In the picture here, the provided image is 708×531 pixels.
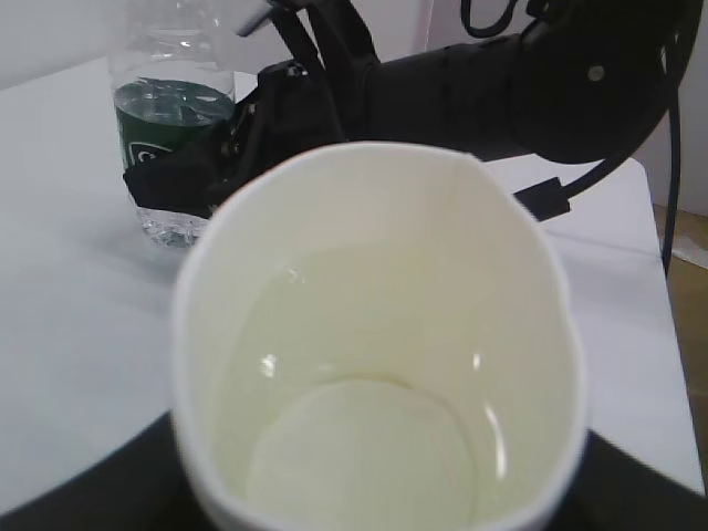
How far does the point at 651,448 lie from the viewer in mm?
256

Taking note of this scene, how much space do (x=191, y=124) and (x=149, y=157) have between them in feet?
0.10

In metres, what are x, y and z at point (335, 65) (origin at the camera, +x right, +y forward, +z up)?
(-0.008, 0.238, 0.079)

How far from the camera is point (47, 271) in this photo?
0.31 meters

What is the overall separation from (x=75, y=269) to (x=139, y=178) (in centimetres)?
8.1

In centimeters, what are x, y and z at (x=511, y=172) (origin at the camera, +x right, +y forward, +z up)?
(14.2, 49.3, 6.8)

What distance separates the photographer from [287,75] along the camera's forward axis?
252 millimetres

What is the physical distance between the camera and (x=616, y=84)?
21.5cm

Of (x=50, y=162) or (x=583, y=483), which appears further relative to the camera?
(x=50, y=162)

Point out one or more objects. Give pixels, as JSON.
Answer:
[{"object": "cup", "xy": [376, 200]}]

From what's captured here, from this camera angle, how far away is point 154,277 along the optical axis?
0.32m

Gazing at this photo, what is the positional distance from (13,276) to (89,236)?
5.3 centimetres

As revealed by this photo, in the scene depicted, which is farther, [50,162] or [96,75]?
[96,75]

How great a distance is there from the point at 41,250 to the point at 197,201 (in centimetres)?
12.4

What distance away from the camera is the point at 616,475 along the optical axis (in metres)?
0.07

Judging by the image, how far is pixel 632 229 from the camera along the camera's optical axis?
42.6 cm

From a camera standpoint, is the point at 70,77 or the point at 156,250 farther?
the point at 70,77

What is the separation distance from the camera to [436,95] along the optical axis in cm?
24.5
